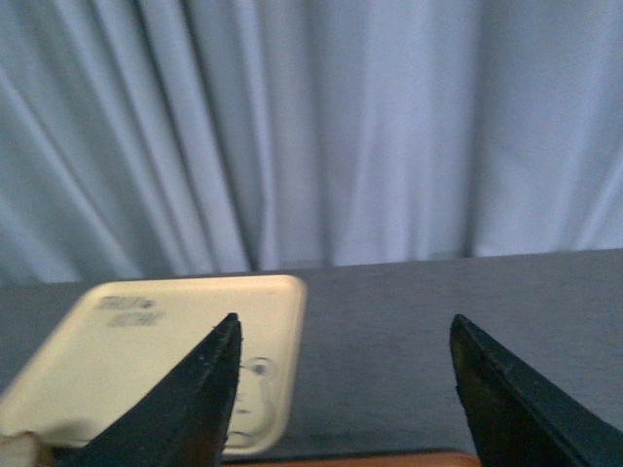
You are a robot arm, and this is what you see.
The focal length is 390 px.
proximity winner the spot at pixel (152, 27) vs the spot at pixel (559, 262): the spot at pixel (152, 27)
the spot at pixel (113, 160) depth estimate: 47.2cm
the spot at pixel (573, 68) camera range: 33.9cm
the spot at pixel (588, 45) → the spot at pixel (559, 262) length: 25.6cm
the spot at pixel (11, 217) distance to camera: 51.6cm
the spot at pixel (476, 221) depth value: 48.2cm
the spot at pixel (11, 217) to the spot at pixel (152, 27) dist: 34.2cm
